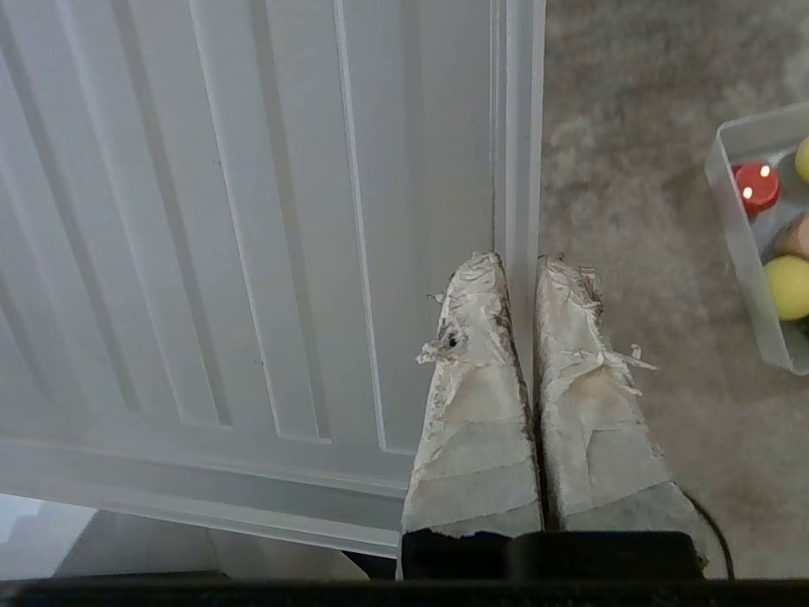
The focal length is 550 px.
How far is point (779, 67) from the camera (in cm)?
63.3
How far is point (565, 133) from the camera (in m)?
0.647
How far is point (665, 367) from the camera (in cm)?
60.7
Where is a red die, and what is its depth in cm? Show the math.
Pixel: (756, 175)
Endpoints: (752, 162), (764, 210)
Size in pixels = sqrt((764 - 752)^2 + (210 - 162)^2) = 49 px
Actual size ≈ 5.1 cm
Distance = focal length * actual size / size in pixels = 550 * 5.1 / 49 = 57.2 cm
